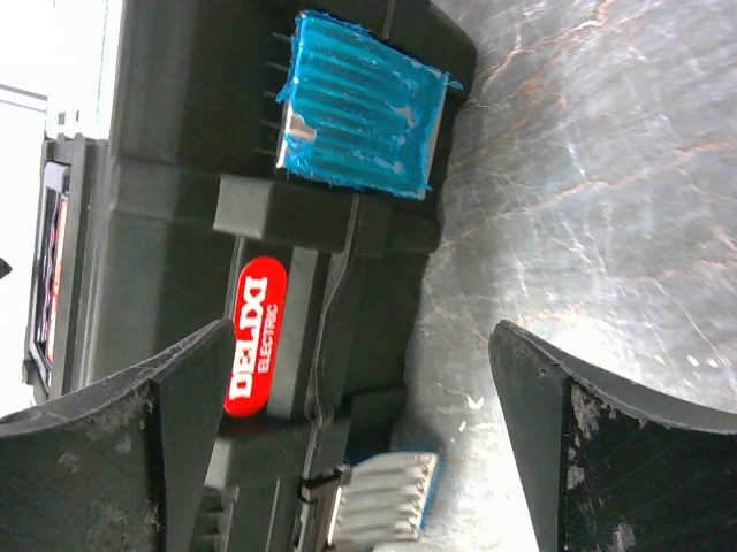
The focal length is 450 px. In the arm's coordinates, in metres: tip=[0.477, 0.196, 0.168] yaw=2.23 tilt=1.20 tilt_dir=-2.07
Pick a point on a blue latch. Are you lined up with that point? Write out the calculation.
Blue latch: pixel (358, 109)
Spot straight below the gripper: (550, 333)
Error right in the picture ≈ -0.030 m
Error up in the picture ≈ 0.100 m
Picture right, in the arm's axes = (cos(yaw), sin(yaw)) = (cos(2.23), sin(2.23)) = (-0.612, 0.790)
Picture up, in the arm's axes = (-sin(yaw), cos(yaw)) = (-0.790, -0.612)
Move = error right × picture right + error up × picture up = -0.030 × (-0.612, 0.790) + 0.100 × (-0.790, -0.612) = (-0.061, -0.085) m
New position = tip + move = (0.477, 0.196) + (-0.061, -0.085) = (0.416, 0.111) m
Length of the move = √((-0.061)² + (-0.085)²) = 0.105 m
Lined up (within 0.02 m)? 0.105 ≥ 0.02, so no
